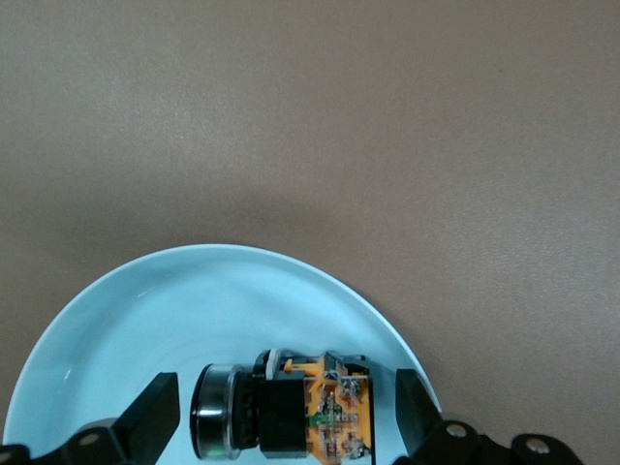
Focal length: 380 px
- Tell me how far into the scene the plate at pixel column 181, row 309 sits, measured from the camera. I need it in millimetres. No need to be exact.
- 169 mm.
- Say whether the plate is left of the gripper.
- Yes.
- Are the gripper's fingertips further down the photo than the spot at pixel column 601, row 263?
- Yes.
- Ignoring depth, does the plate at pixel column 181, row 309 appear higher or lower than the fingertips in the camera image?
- Higher.
